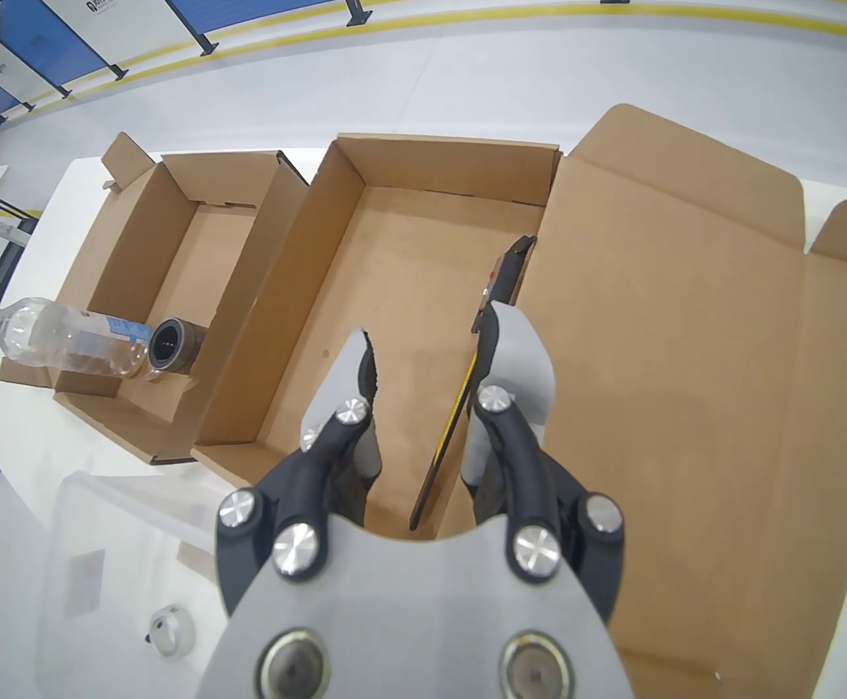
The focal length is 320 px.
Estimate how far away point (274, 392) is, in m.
0.317
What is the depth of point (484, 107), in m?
1.365
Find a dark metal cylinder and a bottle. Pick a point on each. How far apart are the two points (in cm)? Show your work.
Dark metal cylinder: at (175, 343), depth ≈ 30.4 cm
Bottle: at (92, 341), depth ≈ 29.3 cm
Difference in the image plane ≈ 8.2 cm
Depth difference = 30.4 - 29.3 = 1.1 cm
Total distance = √(difference in the image plane² + depth difference²) = √(8.2² + 1.1²) = 8.3 cm
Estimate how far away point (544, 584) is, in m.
0.053
